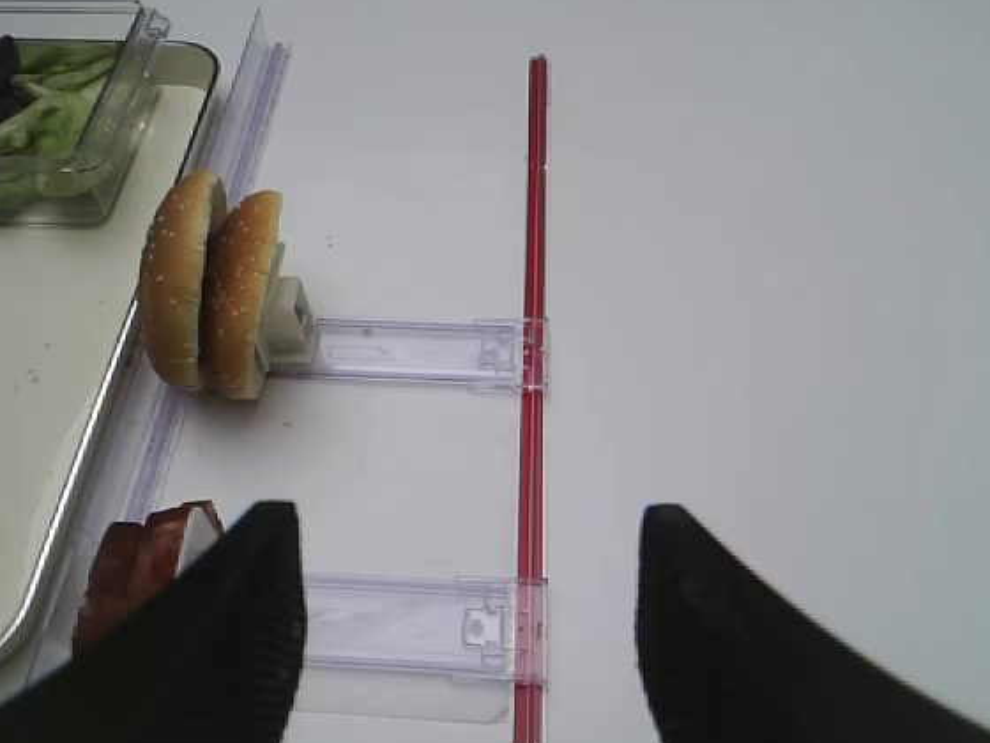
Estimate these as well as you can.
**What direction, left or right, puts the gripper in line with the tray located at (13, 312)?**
Measured against the claw, the tray located at (13, 312) lies left.

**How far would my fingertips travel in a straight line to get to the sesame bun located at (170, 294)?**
The sesame bun located at (170, 294) is located 24.2 centimeters from the end effector's fingertips.

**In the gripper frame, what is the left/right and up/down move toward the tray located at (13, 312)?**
The in-plane displacement from the gripper axis to the tray located at (13, 312) amounts to 22.1 centimeters to the left and 7.3 centimeters down.

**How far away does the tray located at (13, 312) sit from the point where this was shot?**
The camera sees the tray located at (13, 312) at a depth of 42.3 centimeters.

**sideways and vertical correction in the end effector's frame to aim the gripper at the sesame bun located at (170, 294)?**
To line the gripper up with the sesame bun located at (170, 294) in its own frame, it should move 11.2 centimeters to the left and 3.4 centimeters down.

